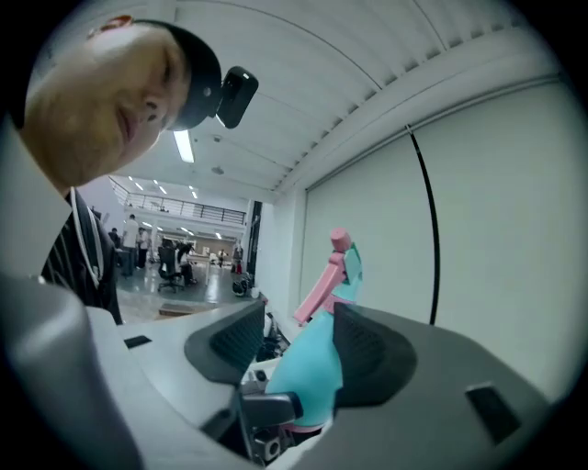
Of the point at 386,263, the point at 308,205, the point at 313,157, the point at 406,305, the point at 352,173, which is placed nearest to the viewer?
the point at 406,305

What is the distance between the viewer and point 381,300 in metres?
0.994

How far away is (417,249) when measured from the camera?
32.23 inches

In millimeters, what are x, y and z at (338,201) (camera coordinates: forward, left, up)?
(1677, -516, 409)

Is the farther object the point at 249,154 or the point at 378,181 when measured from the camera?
the point at 249,154

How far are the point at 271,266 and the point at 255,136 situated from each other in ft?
7.855

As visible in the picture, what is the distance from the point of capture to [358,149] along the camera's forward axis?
135.0 centimetres

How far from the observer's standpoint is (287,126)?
1453 mm

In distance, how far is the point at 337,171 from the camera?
5.676 feet

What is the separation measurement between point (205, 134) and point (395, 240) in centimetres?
262.4

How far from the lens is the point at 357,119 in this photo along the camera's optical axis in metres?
1.123

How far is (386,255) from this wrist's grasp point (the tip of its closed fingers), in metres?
1.210

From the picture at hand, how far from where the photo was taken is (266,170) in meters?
2.459

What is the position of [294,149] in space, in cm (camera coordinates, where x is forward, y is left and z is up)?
(186.6, 4.8, 126.4)

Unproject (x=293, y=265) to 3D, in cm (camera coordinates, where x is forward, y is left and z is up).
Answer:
(215.8, 6.5, -50.9)

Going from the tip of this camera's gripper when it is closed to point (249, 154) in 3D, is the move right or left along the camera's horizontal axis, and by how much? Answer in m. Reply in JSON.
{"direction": "left", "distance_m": 0.782}

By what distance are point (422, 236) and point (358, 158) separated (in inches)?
43.70

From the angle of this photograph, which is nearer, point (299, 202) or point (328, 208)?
point (328, 208)

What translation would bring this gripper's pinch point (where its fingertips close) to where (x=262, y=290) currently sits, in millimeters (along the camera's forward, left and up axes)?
(3091, 863, -1346)

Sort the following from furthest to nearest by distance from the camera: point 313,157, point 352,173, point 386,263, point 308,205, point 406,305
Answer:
point 308,205, point 313,157, point 352,173, point 386,263, point 406,305

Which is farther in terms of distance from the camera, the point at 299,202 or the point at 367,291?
the point at 299,202

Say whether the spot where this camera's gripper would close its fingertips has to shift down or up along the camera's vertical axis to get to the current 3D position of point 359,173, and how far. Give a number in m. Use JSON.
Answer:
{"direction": "up", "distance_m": 0.735}

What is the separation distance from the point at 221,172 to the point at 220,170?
1.88 inches

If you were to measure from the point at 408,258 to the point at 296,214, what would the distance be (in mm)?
1759

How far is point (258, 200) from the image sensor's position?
3278 millimetres

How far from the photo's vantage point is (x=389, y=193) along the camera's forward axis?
1.085 meters

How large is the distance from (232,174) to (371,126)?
261.2 centimetres
